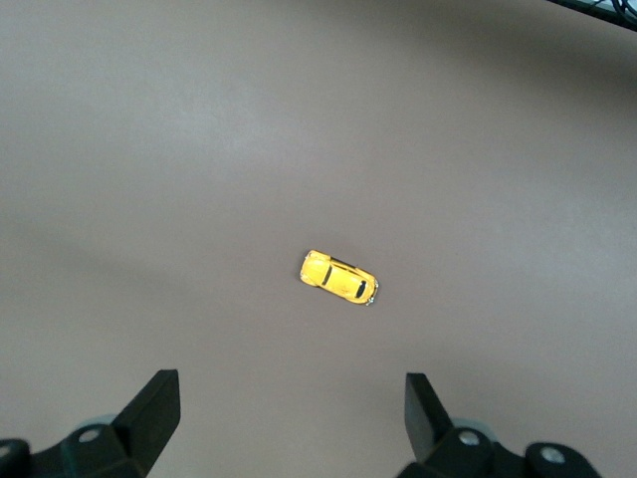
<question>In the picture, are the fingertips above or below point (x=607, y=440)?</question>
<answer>The fingertips appear above point (x=607, y=440) in the picture.</answer>
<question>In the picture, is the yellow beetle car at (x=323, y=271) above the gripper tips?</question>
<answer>Yes.</answer>
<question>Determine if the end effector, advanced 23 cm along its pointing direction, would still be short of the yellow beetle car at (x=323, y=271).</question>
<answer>Yes.</answer>
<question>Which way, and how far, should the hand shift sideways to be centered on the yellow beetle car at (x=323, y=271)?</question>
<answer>Something like 18 mm right.</answer>
